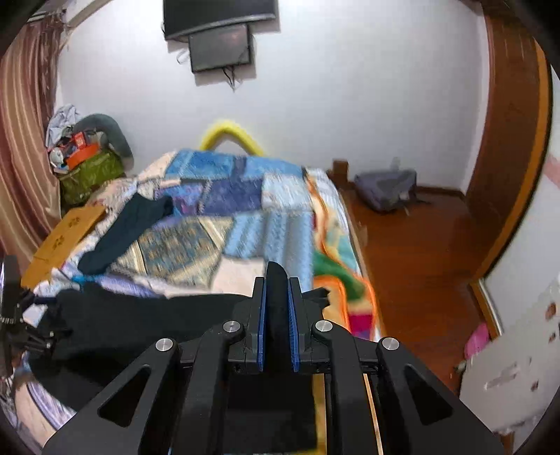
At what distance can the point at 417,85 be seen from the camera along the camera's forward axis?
98.8 cm

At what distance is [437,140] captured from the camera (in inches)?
48.38

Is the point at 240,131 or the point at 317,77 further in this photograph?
the point at 240,131

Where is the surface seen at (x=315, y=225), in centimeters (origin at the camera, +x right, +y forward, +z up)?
(8.6, 44.2, 1.4)

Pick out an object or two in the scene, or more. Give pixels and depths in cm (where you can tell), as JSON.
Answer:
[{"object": "pants", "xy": [140, 322]}, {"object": "grey backpack", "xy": [389, 189], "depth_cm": 124.9}]

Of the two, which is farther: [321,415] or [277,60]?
[277,60]

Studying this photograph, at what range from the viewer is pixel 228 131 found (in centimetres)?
134.2

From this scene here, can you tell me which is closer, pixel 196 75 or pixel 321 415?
pixel 321 415

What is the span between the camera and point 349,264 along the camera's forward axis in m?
0.403

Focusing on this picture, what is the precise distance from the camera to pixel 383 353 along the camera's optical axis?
6.0 cm

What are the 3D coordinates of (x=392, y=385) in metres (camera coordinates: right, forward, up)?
(0.037, 0.047, -0.047)

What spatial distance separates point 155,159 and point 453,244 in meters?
2.316

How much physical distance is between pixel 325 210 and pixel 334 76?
1138 mm

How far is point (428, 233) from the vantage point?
3.899 feet

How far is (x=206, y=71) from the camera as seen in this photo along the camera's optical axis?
1.068 metres

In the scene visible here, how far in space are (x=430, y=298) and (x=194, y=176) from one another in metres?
1.202

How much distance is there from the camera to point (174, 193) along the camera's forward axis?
0.636 metres

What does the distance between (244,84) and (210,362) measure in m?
1.469
